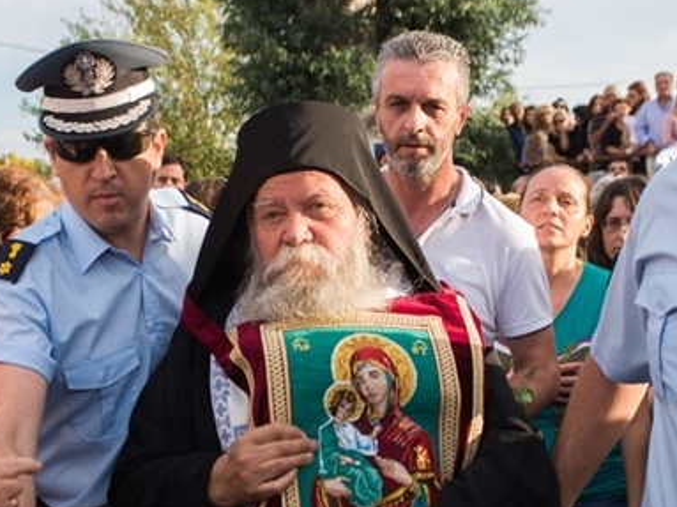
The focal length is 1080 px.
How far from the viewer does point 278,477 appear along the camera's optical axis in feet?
8.43

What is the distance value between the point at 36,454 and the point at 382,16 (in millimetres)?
14713

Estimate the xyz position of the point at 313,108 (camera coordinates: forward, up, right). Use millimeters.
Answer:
(2930, 393, -67)

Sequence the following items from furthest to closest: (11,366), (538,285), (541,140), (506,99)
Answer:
(506,99), (541,140), (538,285), (11,366)

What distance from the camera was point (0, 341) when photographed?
111 inches

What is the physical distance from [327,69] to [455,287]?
43.6ft

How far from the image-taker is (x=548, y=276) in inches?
162

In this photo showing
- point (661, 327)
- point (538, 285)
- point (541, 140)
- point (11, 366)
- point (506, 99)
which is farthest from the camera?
point (506, 99)

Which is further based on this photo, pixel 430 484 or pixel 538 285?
pixel 538 285

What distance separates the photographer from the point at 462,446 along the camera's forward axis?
8.95ft

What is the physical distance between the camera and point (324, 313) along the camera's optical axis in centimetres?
274

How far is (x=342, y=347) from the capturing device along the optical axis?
106 inches

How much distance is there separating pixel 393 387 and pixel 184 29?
85.7 feet

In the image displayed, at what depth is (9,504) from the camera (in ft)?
7.60

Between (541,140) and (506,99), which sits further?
(506,99)

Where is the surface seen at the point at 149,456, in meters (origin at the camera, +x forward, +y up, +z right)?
(2.79, -0.53, -0.49)

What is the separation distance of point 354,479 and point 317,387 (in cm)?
24

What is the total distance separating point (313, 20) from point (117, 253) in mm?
14025

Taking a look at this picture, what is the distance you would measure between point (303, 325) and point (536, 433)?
2.21 ft

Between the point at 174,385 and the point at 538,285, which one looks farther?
the point at 538,285

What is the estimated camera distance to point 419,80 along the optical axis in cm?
373

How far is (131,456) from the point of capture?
2.82 meters

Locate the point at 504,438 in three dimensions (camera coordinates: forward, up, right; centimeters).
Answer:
(271, -47, 42)
